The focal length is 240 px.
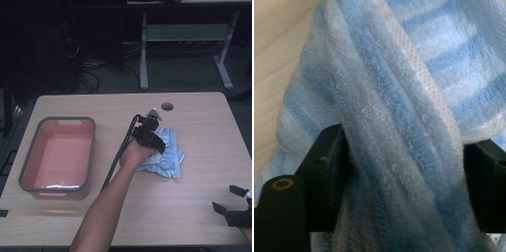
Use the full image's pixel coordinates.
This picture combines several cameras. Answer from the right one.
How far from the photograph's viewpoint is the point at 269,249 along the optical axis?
4.4 centimetres

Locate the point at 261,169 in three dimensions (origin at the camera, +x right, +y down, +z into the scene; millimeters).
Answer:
(-68, 25, 136)

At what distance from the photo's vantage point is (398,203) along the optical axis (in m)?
0.081

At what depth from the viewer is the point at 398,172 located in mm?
81

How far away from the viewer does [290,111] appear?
121 millimetres

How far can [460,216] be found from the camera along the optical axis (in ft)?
0.267

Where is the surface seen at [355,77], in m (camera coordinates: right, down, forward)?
(-0.009, -0.018, 0.088)

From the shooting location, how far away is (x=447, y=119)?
80 mm

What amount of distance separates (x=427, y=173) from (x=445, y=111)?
0.022m

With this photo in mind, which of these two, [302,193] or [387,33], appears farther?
[387,33]

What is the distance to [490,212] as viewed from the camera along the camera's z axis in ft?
0.249

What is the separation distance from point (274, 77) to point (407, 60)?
0.094 m

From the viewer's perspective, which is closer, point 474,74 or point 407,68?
point 407,68

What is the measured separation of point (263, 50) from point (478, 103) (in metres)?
0.125

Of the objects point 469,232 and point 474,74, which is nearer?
point 469,232

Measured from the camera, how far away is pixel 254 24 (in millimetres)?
143
